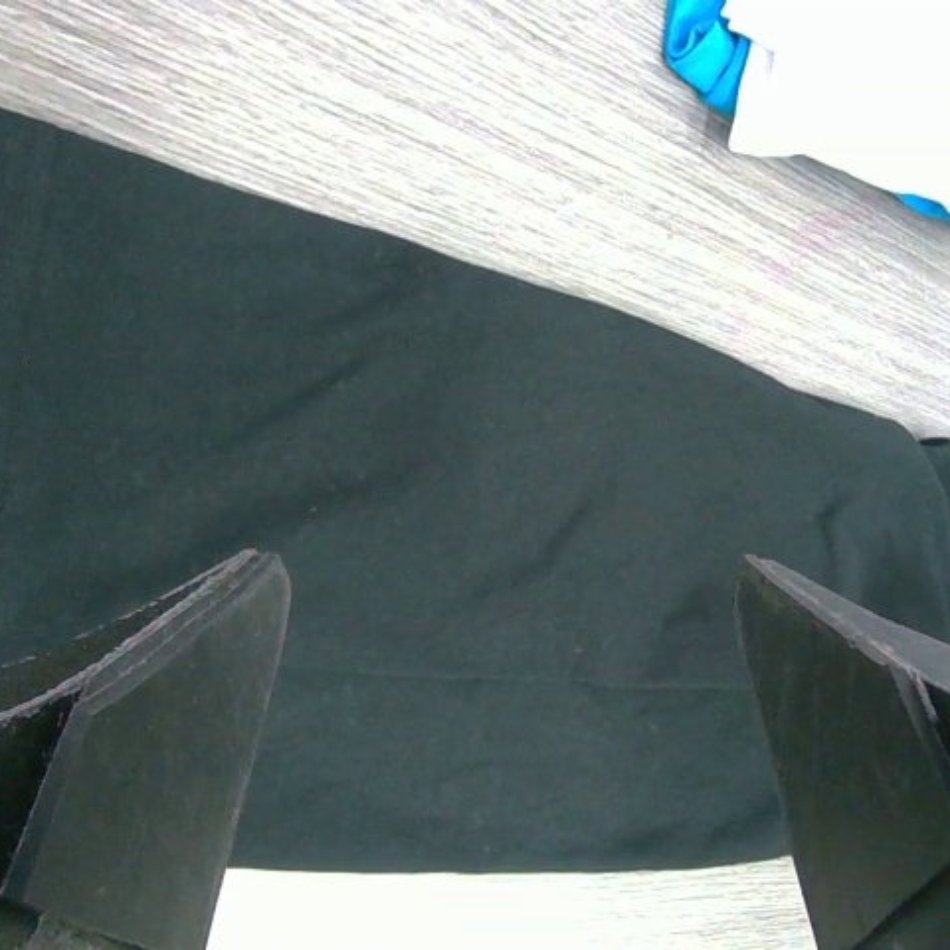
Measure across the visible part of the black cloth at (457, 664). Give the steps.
True span ≈ 21.2 cm
Endpoints: (390, 868), (578, 299)
Span in pixels = √((578 − 390)² + (868 − 299)²) = 599 px
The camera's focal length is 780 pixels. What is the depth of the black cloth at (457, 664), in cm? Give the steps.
Depth = focal length × true span ÷ span in pixels = 780 × 21.2 ÷ 599 = 27.6 cm
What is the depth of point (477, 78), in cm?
25.7
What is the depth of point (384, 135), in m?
0.245
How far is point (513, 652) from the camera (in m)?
0.284
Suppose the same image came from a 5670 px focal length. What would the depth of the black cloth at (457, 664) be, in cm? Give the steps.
Depth = focal length × true span ÷ span in pixels = 5670 × 21.2 ÷ 599 = 200.7 cm
